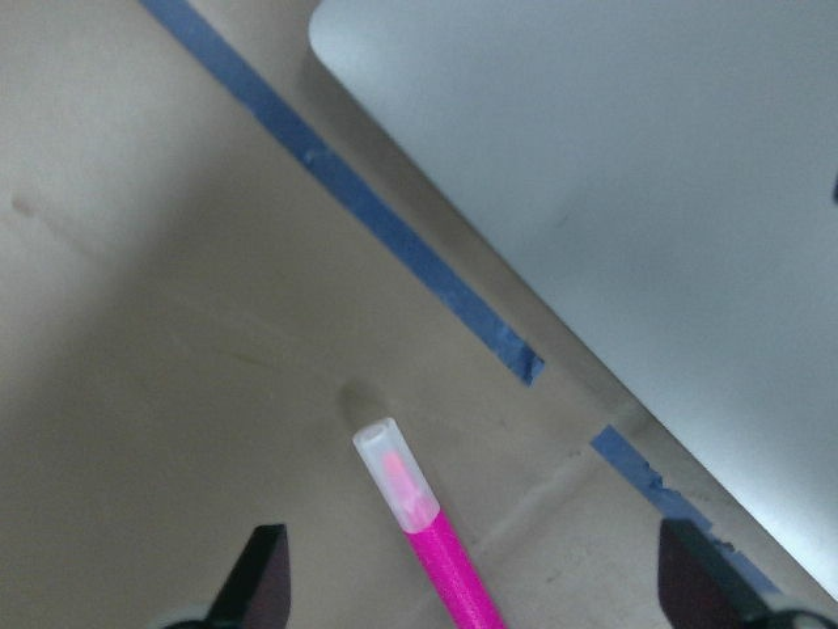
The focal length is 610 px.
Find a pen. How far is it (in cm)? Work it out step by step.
Position in the image: (427, 530)
Opposite edges: (409, 542), (448, 520)
Span in the image = sqrt((448 - 409)**2 + (542 - 520)**2) = 45 px
Physical span ~ 1.5 cm
Distance from the camera = focal length * physical span / span in the image = 610 * 1.5 / 45 = 20.3 cm
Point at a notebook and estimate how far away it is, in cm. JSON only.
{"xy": [656, 198], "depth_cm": 19.0}
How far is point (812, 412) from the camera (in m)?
0.210
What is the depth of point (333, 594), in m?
0.221
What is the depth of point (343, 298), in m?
0.198
